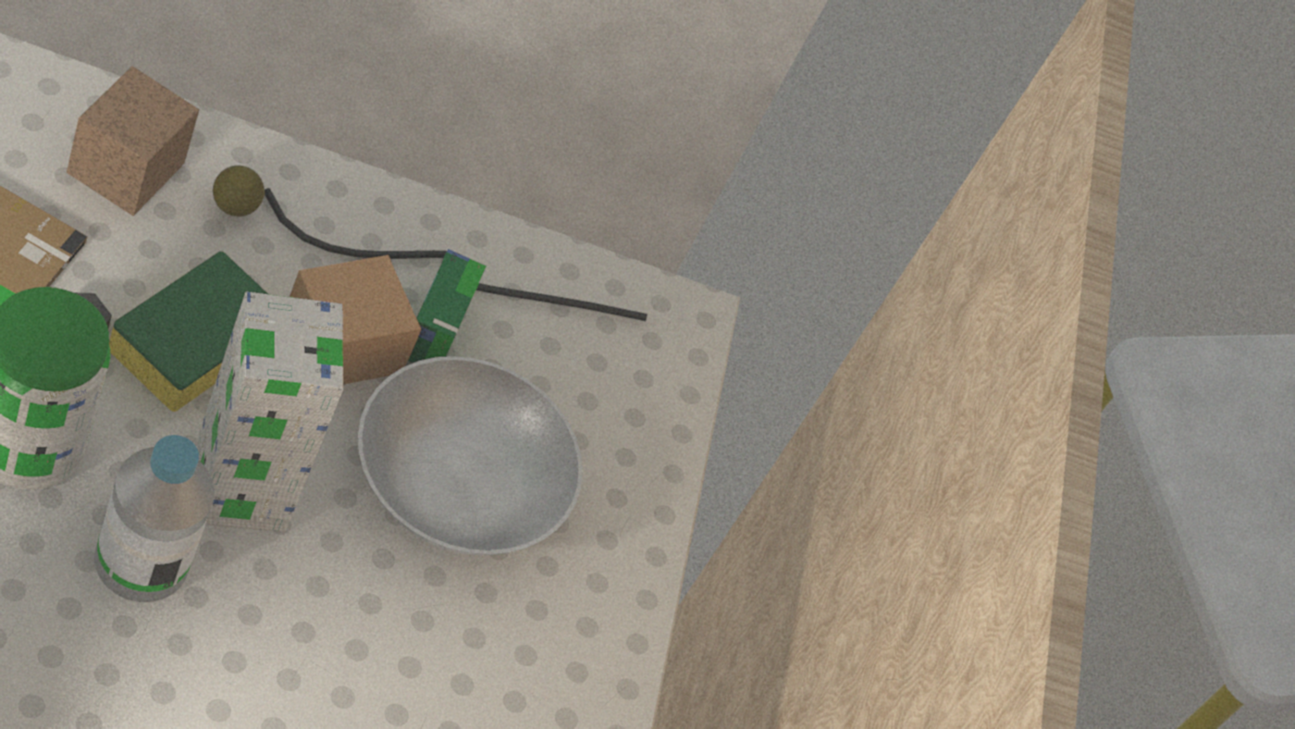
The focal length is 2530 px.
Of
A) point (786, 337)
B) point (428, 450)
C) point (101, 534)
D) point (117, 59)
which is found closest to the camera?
point (101, 534)

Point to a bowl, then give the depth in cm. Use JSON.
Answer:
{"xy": [469, 455], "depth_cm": 190.4}

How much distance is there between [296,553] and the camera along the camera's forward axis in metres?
1.814

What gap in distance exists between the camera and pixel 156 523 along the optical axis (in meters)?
1.674

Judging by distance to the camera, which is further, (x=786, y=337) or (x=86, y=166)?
(x=786, y=337)

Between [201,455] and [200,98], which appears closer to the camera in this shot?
[201,455]

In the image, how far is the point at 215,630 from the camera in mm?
1759

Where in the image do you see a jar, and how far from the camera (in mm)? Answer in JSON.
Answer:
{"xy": [48, 384], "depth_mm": 1669}

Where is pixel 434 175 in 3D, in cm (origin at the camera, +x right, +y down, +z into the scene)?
(-21.0, -18.7, 249.9)

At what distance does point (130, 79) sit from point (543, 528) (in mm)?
466

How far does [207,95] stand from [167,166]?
1.784ft

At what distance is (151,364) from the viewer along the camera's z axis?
1830 mm

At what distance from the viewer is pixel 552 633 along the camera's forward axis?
1.845 metres

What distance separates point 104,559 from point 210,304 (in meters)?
0.228

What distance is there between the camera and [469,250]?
2021 mm

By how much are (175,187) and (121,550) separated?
36.6cm

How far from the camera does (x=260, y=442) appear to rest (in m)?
1.720

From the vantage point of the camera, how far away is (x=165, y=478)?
165.9 cm

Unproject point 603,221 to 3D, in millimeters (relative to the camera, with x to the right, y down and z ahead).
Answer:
(-44, -142, 2508)
